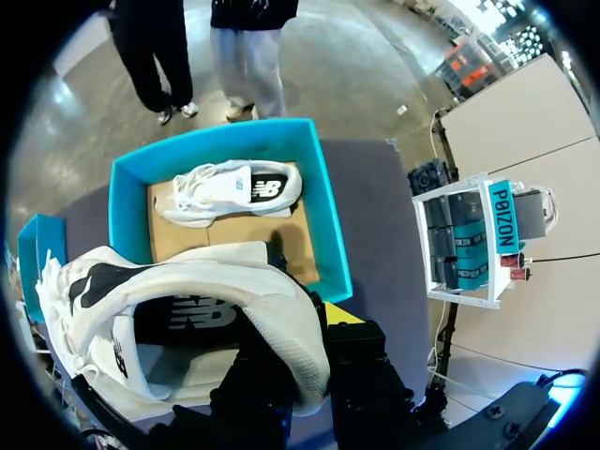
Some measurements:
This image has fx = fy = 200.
> Distance of the spot at [392, 287] from the lens? I need it in meters. A rough figure will do. Answer in JSON.
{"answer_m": 0.47}
> If I drew a straight line from the spot at [440, 268] to the spot at [471, 209], how long would it be? I need it in meters. A rough figure will do. Answer in JSON.
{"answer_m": 0.50}
> Where along the depth axis is the spot at [243, 196], counting from the camera? I need it in meters. A rough figure will do. Answer in JSON.
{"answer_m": 0.29}
> What is the depth separation between the spot at [262, 221] and the spot at [416, 245], the farther of the two? I need it in meters. A rough figure will do. Answer in JSON.
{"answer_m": 0.11}
